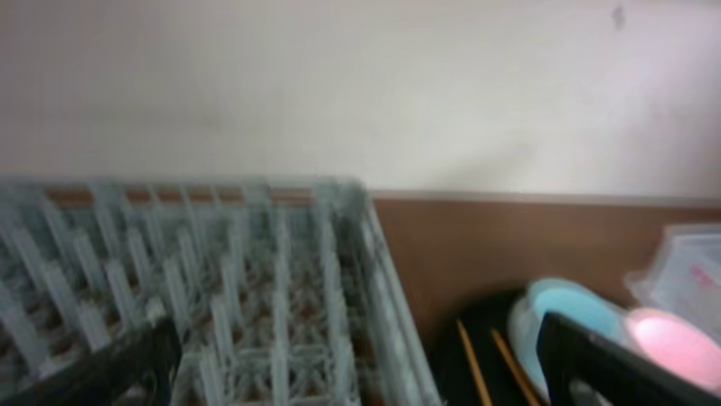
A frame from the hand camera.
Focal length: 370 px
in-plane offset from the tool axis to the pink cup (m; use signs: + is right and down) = +0.288, +0.191
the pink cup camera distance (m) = 0.333
